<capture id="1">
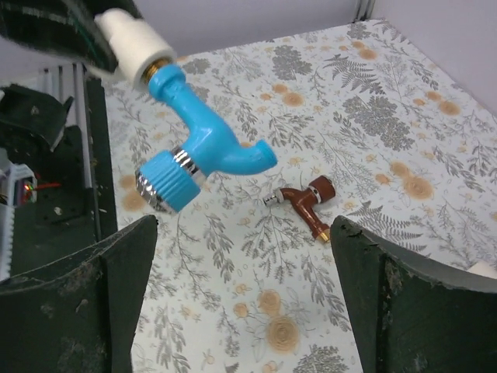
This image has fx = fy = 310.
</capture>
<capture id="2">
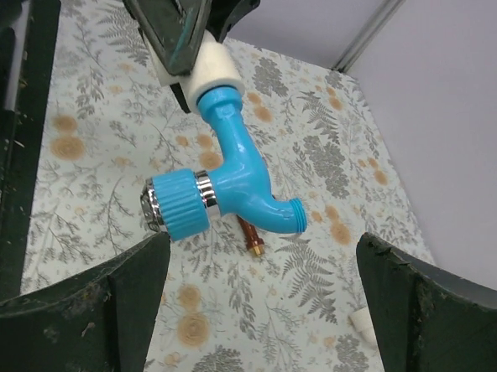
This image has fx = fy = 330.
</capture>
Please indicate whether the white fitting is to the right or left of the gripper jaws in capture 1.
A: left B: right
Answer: A
